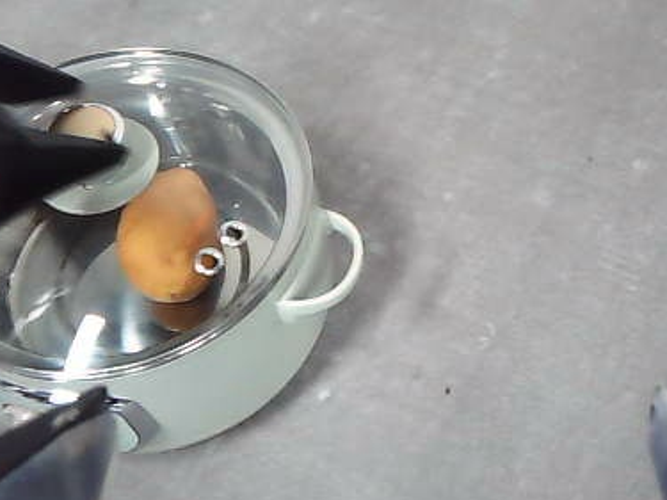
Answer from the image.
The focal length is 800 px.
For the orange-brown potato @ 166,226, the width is 6.0 cm.
